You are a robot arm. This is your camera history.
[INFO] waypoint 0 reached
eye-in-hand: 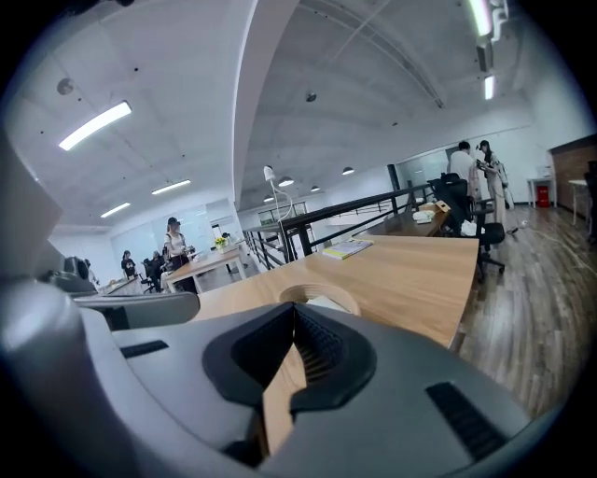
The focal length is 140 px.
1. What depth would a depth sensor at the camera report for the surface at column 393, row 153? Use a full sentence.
The z-distance from the camera to the surface at column 393, row 153 is 3.9 metres.
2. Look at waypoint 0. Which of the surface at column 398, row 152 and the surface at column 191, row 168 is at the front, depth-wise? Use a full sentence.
Between the surface at column 398, row 152 and the surface at column 191, row 168, the one that comes first in depth is the surface at column 191, row 168.
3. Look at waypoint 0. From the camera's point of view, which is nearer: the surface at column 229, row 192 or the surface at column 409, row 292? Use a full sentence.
Of the surface at column 409, row 292 and the surface at column 229, row 192, the one nearer the lens is the surface at column 409, row 292.
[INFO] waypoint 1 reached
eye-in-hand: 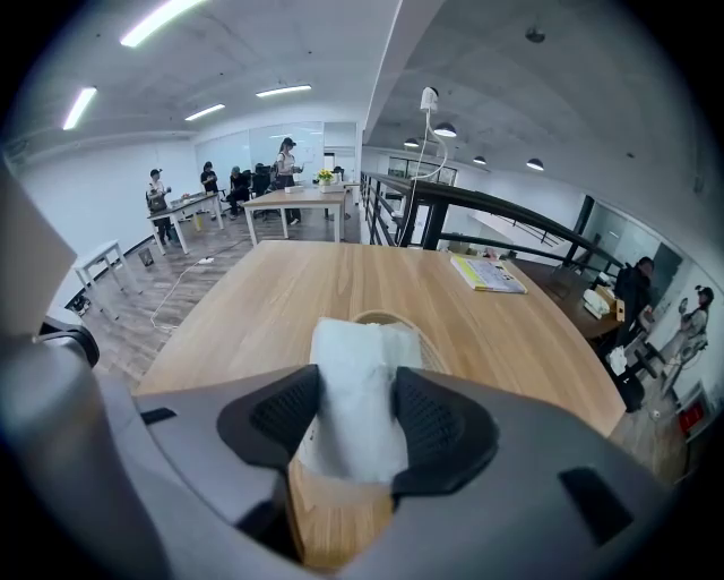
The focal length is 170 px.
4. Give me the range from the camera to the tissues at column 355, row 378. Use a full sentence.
The estimated depth of the tissues at column 355, row 378 from the camera is 0.1 metres.
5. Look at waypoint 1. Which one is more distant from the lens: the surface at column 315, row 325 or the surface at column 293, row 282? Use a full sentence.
Of the surface at column 315, row 325 and the surface at column 293, row 282, the more remote from the camera is the surface at column 293, row 282.
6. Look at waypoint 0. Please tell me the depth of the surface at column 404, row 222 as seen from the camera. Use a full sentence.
The estimated depth of the surface at column 404, row 222 from the camera is 1.0 metres.
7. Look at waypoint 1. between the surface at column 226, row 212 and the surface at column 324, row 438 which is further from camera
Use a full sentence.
Of the surface at column 226, row 212 and the surface at column 324, row 438, the camera is farther from the surface at column 226, row 212.
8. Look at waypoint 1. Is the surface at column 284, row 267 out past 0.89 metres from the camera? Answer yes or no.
No
